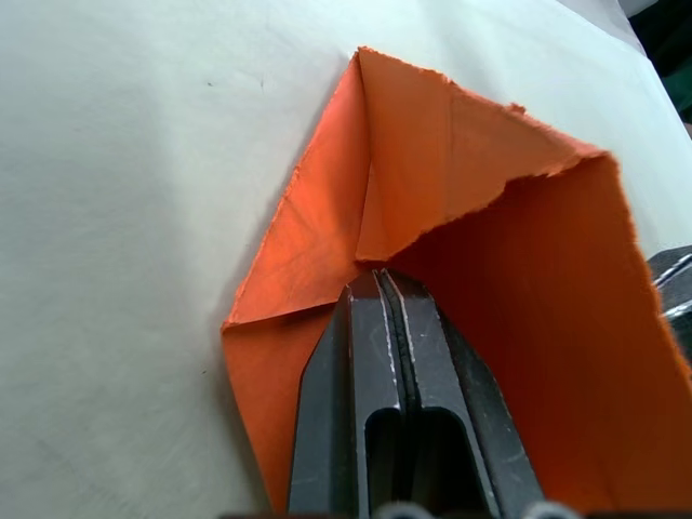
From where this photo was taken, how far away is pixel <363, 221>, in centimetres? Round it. 11cm
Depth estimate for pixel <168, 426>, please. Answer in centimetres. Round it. 7cm
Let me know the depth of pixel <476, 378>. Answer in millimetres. 66mm
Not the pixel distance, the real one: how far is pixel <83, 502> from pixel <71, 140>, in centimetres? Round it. 7cm
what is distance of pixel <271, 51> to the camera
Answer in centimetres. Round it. 13cm
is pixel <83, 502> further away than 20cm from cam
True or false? false
